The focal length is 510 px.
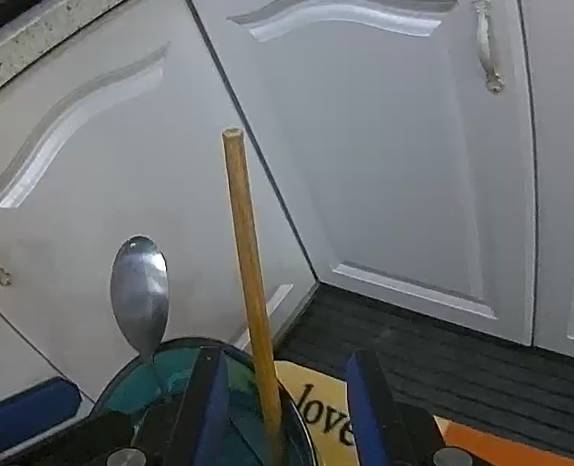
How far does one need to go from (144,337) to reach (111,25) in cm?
51.0

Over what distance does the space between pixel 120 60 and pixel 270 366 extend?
0.553 metres

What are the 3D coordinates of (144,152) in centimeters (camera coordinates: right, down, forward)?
(-19.4, -11.0, 66.9)

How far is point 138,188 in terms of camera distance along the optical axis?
675mm

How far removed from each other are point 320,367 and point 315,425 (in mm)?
639

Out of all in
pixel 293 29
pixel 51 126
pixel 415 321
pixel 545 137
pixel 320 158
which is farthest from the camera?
pixel 415 321

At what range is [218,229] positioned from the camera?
810 mm

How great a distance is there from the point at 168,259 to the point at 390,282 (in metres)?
0.394

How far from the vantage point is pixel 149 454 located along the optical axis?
8.0 centimetres

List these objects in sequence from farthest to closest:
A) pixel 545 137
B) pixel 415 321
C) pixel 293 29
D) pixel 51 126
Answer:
1. pixel 415 321
2. pixel 293 29
3. pixel 51 126
4. pixel 545 137

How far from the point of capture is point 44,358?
1.983 feet

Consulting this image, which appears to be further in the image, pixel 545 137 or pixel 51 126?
pixel 51 126

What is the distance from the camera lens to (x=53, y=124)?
21.88 inches

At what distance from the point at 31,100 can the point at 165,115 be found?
204 millimetres

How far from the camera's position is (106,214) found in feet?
2.109

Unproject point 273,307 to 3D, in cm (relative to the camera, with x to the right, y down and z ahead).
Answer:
(-2.5, 14.1, 96.0)

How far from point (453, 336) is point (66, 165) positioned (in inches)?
27.79

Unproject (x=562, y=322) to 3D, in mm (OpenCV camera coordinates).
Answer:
(419, 136, 685)

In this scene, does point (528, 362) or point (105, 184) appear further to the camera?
point (528, 362)

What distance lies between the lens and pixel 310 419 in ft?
1.058

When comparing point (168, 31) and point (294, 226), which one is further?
point (294, 226)

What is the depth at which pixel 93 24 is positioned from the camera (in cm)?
56.0

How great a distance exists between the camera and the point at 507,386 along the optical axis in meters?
0.773
